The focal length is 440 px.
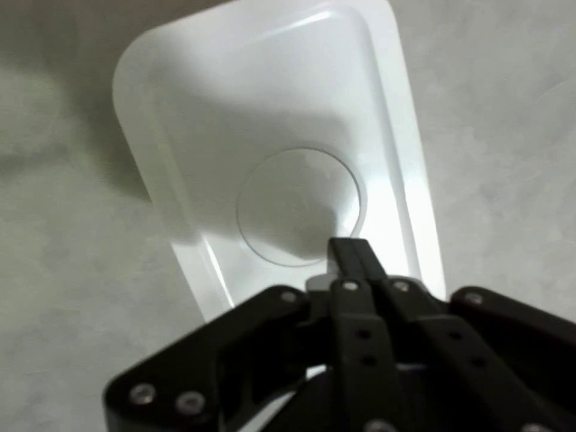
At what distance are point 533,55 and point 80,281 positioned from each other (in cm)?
38.7

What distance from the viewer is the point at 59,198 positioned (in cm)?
31.7

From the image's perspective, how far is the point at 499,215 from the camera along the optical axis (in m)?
0.380

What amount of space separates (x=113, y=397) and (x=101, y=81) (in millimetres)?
263

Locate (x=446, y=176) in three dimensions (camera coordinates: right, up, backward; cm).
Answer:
(12.7, 3.2, -35.9)

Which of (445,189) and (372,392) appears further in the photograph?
(445,189)

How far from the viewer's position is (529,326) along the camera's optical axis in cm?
10.9

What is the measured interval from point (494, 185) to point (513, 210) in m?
0.031

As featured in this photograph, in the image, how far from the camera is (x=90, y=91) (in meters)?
0.295

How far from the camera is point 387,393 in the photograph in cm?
7.8

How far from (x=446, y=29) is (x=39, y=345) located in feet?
1.312

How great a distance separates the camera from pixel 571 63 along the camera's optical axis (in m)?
0.343

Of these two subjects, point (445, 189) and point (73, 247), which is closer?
point (73, 247)

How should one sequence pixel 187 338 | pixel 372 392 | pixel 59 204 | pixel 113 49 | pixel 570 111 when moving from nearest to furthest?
pixel 372 392
pixel 187 338
pixel 113 49
pixel 59 204
pixel 570 111

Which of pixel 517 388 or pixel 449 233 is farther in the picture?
pixel 449 233

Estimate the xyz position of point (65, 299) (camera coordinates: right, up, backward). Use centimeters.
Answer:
(-17.8, -6.6, -34.6)

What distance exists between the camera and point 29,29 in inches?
10.91

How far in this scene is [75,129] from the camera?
0.303 meters

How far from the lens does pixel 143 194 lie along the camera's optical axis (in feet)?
1.070

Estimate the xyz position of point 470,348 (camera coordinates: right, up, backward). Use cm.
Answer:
(3.8, -2.8, -9.4)

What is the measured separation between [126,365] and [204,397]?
33.0cm

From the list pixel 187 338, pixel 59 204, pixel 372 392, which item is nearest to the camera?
pixel 372 392
